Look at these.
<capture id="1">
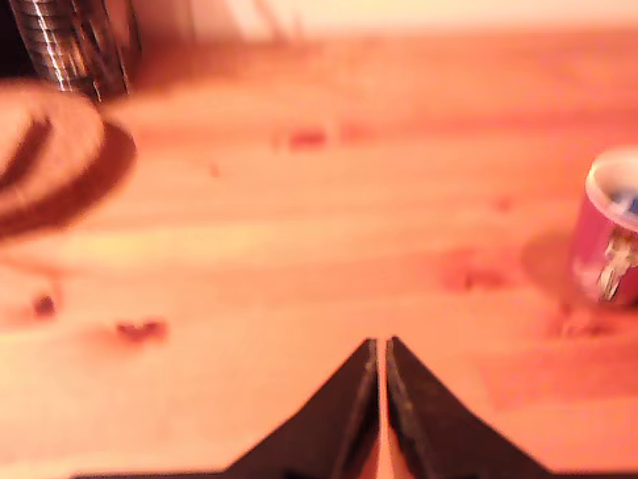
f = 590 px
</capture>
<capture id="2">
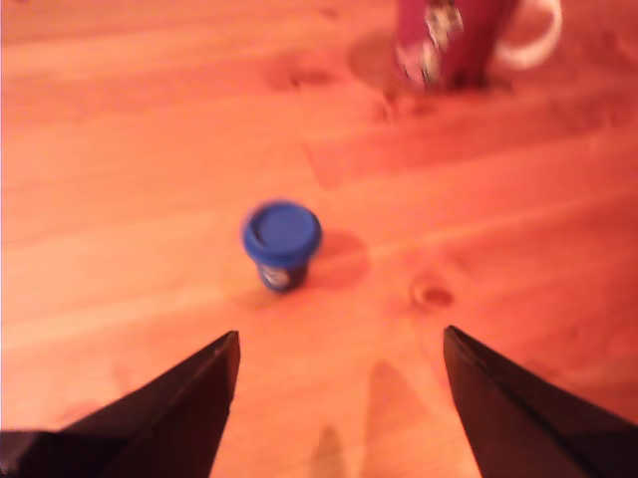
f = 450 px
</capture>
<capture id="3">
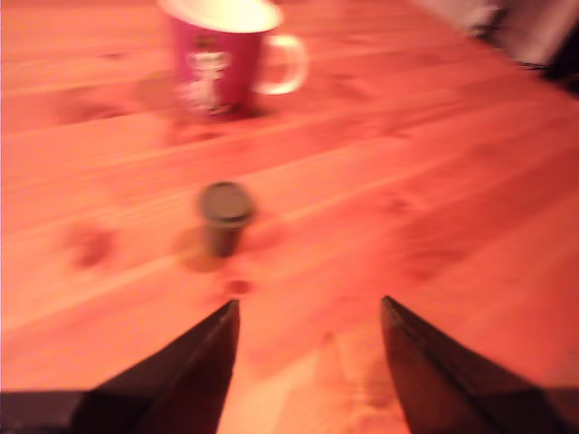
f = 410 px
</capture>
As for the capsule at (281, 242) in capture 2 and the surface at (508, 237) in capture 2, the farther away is the surface at (508, 237) in capture 2.
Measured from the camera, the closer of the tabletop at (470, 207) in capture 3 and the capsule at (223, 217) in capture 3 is the capsule.
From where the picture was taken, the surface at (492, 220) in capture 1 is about 477mm away.
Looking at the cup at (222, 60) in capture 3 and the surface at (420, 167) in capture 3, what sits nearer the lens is the cup at (222, 60) in capture 3.
